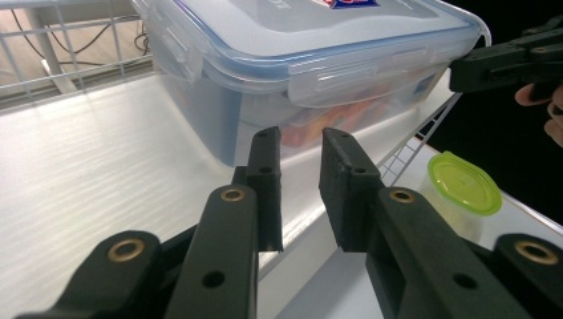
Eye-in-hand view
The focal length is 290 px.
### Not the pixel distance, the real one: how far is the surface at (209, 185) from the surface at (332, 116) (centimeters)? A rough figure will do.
Approx. 8 centimeters.

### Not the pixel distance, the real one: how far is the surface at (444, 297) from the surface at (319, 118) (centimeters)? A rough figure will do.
Approx. 12 centimeters.

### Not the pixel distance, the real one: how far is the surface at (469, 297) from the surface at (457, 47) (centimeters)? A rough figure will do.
Approx. 19 centimeters.

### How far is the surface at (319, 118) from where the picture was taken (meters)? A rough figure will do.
Approx. 0.16 meters.

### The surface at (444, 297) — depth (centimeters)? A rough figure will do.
Approx. 4 centimeters.

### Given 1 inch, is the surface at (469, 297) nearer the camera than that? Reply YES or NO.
NO.

